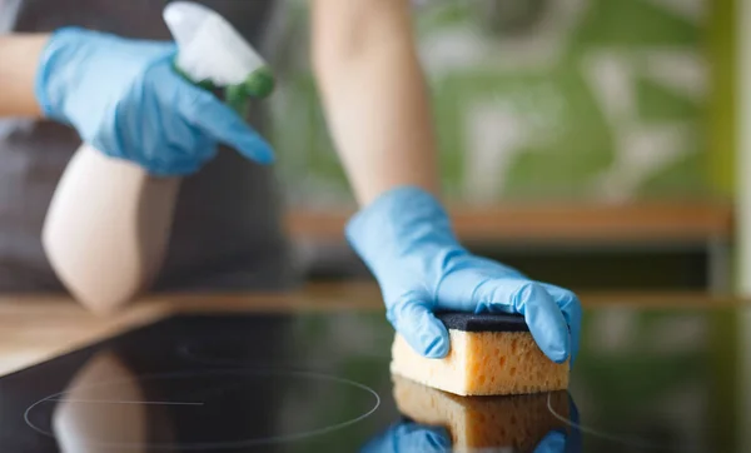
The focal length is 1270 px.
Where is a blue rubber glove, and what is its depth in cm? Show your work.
Pixel: (137, 103)
Edges: (41, 58), (269, 160)
Size in the image = √((269 − 41)² + (160 − 58)²) = 250 px
True size ≈ 18.2 cm
Distance = focal length × true size / size in the image = 1270 × 18.2 / 250 = 92.5 cm
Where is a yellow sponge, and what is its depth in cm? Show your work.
Pixel: (483, 359)
Edges: (392, 354), (567, 363)
Size in the image = √((567 − 392)² + (363 − 354)²) = 175 px
True size ≈ 10.4 cm
Distance = focal length × true size / size in the image = 1270 × 10.4 / 175 = 75.5 cm
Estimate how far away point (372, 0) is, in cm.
108.7
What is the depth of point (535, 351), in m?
0.76
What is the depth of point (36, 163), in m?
1.09
